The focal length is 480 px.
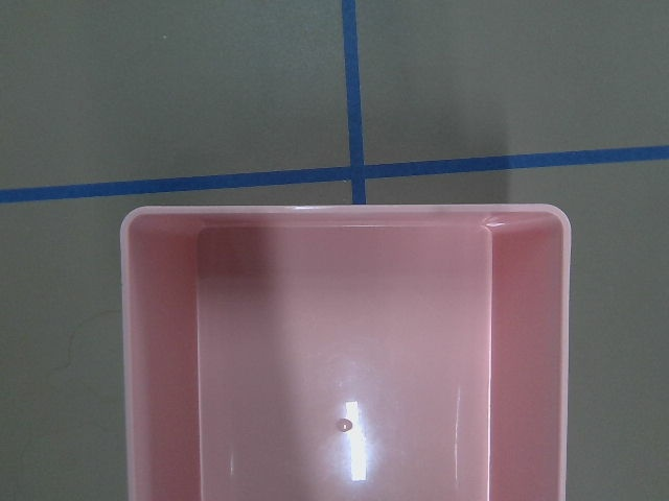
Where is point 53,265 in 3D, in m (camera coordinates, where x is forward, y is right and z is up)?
(0.372, -0.217, -0.013)

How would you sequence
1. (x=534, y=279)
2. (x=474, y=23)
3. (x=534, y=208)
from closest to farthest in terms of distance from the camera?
(x=534, y=208) < (x=534, y=279) < (x=474, y=23)

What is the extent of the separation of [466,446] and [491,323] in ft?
0.320

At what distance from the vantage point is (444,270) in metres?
0.364

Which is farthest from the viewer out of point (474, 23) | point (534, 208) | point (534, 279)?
point (474, 23)

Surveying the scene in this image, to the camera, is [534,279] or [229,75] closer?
[534,279]

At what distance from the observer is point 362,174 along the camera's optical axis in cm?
36.4

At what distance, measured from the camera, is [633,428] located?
372 mm

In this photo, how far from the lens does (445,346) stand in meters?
0.367

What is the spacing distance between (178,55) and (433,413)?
33.3cm

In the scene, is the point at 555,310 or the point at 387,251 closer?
the point at 555,310

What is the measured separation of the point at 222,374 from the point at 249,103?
0.207m

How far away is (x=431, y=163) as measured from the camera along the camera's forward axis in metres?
0.363

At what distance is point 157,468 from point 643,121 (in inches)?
16.37

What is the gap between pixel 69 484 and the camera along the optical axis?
382 mm

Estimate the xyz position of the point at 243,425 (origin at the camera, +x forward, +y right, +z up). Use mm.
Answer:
(372, -71, -136)

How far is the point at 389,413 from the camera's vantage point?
370 millimetres

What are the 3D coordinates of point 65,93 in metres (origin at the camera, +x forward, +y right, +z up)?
(0.364, -0.204, 0.118)

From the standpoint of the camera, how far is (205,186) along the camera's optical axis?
1.203ft

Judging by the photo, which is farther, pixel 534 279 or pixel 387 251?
pixel 387 251

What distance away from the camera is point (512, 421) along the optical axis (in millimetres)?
334

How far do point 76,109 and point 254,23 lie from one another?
14.9 cm

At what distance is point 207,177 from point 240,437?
0.201 metres
